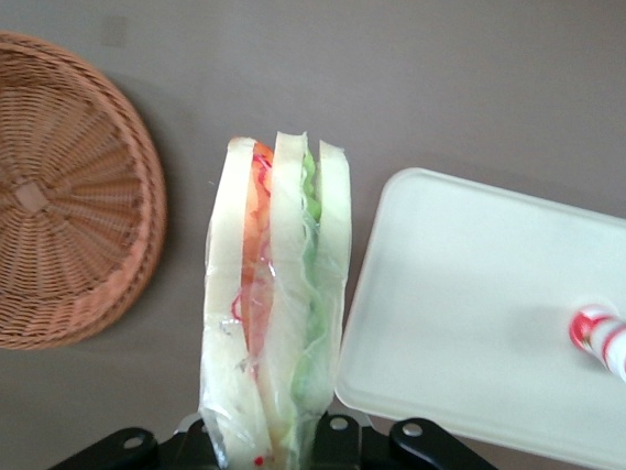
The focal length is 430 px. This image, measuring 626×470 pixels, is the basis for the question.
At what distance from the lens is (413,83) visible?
0.418m

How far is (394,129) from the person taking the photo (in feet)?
1.395

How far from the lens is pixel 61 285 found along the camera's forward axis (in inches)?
17.34

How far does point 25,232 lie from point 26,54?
0.574 ft

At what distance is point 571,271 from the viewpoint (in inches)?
17.39

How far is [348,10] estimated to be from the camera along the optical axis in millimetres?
409

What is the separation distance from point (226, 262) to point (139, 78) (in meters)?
0.364

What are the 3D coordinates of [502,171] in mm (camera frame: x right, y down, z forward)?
(190, -64, 430)

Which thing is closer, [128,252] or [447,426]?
[128,252]

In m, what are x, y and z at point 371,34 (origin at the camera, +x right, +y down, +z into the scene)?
(0.056, -0.194, 0.412)

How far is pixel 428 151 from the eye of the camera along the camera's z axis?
0.428 meters

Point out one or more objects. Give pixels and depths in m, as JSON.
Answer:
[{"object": "sandwich", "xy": [276, 315], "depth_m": 0.124}, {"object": "reddish-brown wicker basket", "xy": [44, 188], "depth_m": 0.424}, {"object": "cream tray", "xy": [489, 326], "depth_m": 0.452}, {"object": "small red-and-white cup", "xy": [613, 345], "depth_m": 0.386}]

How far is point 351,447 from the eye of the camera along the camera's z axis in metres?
0.104

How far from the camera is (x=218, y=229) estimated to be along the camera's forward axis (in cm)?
13.5

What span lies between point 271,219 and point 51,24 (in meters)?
0.424

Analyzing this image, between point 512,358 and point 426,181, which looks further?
point 512,358

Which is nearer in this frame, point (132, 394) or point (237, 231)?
point (237, 231)

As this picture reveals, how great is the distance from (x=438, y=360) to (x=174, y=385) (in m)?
0.291
